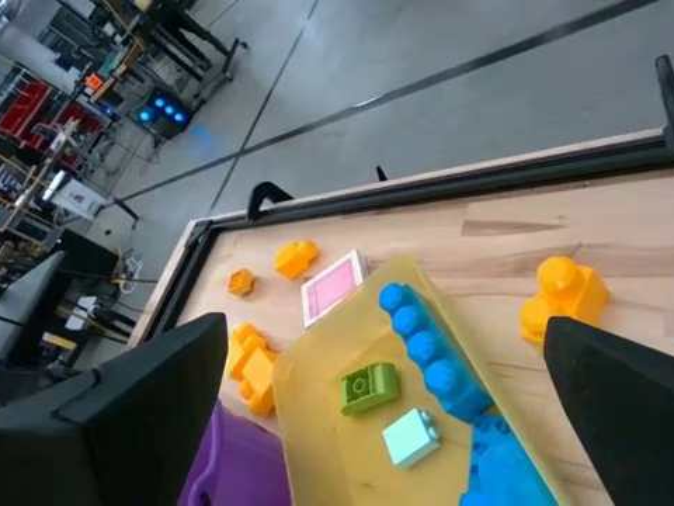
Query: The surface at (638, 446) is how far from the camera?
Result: Approximately 7.7cm
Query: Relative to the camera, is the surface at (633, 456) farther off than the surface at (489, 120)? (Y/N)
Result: N
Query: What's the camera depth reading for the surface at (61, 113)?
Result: Approximately 495.7cm
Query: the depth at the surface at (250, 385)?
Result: Approximately 53.8cm
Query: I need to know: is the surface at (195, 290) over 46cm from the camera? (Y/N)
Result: Y
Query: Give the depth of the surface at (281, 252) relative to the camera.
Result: Approximately 63.4cm
